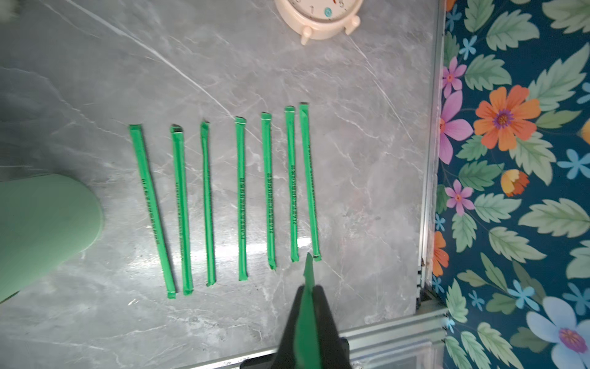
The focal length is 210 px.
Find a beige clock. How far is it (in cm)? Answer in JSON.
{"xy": [316, 18], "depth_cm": 26.5}
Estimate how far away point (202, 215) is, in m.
0.305
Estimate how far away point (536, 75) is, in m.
0.270
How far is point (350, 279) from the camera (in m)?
0.372
